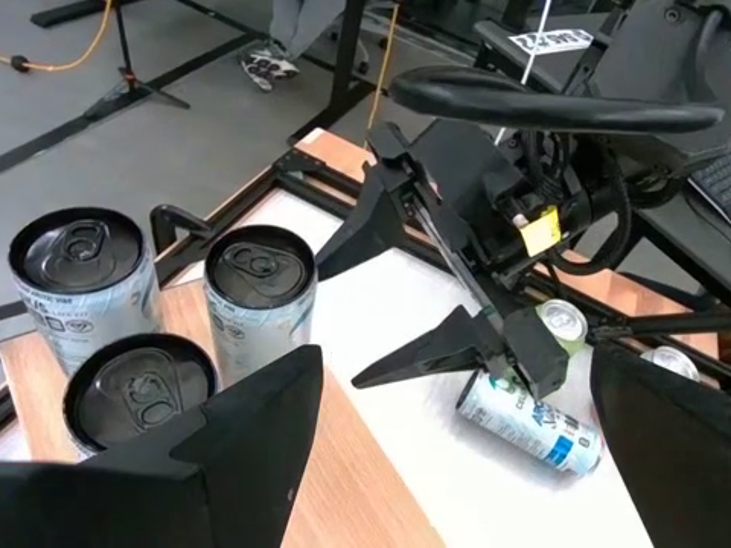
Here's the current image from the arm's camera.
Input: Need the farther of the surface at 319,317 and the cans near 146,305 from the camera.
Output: The surface at 319,317
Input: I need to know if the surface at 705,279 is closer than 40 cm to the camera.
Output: No
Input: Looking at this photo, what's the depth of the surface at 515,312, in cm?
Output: 25.1 cm
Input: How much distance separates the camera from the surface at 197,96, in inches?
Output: 93.1 in
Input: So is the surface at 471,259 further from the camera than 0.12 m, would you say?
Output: Yes
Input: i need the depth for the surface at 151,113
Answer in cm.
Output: 222.6 cm
